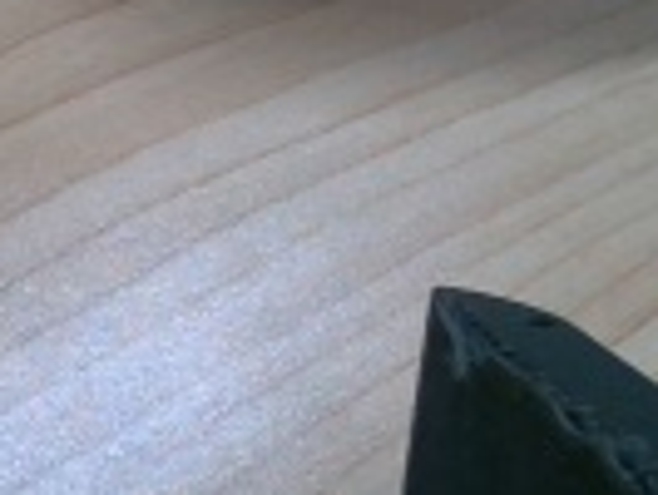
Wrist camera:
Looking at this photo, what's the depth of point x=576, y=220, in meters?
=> 0.165m
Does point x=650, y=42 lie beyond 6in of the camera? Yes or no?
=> Yes
